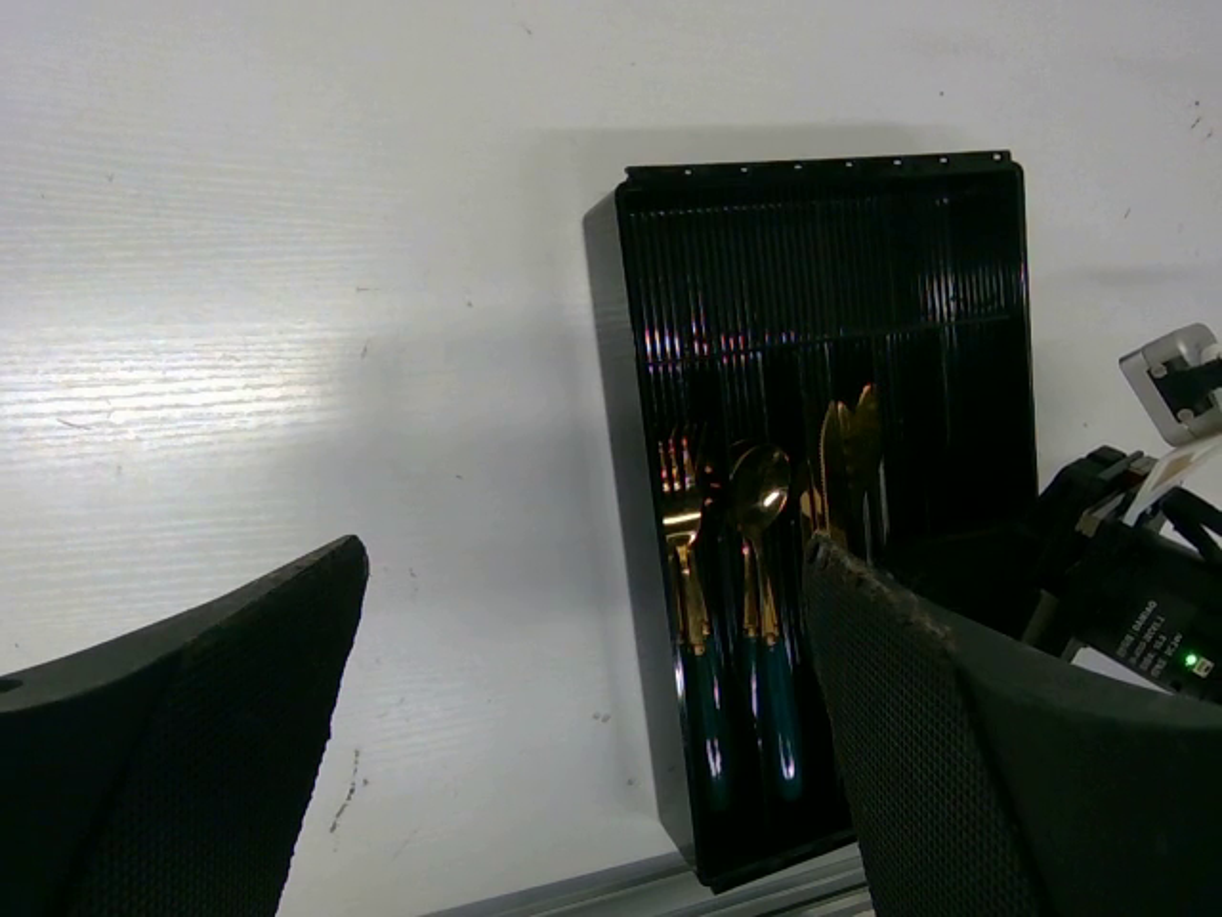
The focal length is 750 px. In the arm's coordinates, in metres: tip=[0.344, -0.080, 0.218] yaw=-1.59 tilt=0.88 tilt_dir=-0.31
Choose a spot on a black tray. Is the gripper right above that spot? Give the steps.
Black tray: pixel (766, 287)
Where the gripper would land: (451, 480)
Gap right in the picture ≈ 0.155 m
Gap up in the picture ≈ 0.095 m
Picture right, in the arm's axes = (cos(yaw), sin(yaw)) = (cos(-1.59), sin(-1.59)) = (-0.019, -1.000)
Picture up, in the arm's axes = (-sin(yaw), cos(yaw)) = (1.000, -0.019)
Move = gap right * picture right + gap up * picture up = 0.155 * (-0.019, -1.000) + 0.095 * (1.000, -0.019) = (0.092, -0.157) m
Target = tip + move = (0.344, -0.080) + (0.092, -0.157) = (0.436, -0.237) m
Distance to move = sqrt(0.092^2 + (-0.157)^2) = 0.182 m
Lined up (within 0.02 m)? 0.182 >= 0.02, so no
